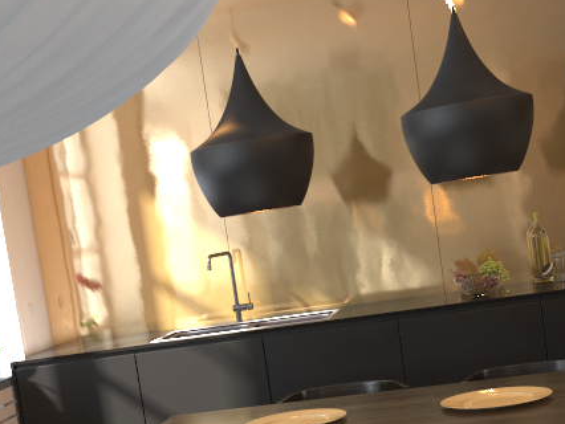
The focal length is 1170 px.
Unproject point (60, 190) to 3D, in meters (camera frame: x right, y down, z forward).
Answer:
(-1.20, -0.12, 6.35)

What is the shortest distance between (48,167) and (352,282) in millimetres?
1753

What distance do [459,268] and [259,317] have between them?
106 centimetres

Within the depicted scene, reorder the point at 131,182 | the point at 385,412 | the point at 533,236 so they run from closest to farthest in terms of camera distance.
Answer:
the point at 385,412 < the point at 533,236 < the point at 131,182

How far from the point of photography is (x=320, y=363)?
17.9 feet

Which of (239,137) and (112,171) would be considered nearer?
(239,137)

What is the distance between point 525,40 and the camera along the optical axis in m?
5.99

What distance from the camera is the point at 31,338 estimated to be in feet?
19.9

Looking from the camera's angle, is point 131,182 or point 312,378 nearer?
point 312,378

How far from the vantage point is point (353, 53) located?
6112 millimetres

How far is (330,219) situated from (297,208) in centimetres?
18

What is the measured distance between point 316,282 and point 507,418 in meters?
2.64

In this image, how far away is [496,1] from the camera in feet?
19.7

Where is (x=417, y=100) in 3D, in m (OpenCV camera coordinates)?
(0.66, -0.55, 6.07)

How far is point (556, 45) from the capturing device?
597 centimetres

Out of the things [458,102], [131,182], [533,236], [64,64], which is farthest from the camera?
[131,182]

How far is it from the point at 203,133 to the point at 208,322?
1.00 meters

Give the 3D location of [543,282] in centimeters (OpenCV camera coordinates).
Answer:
(125, 35, 577)

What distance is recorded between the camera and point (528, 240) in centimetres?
600

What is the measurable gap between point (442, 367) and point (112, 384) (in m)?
1.57

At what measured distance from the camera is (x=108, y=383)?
5596 millimetres

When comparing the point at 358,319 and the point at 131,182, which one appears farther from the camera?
the point at 131,182

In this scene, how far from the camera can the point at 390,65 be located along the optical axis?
6.09m
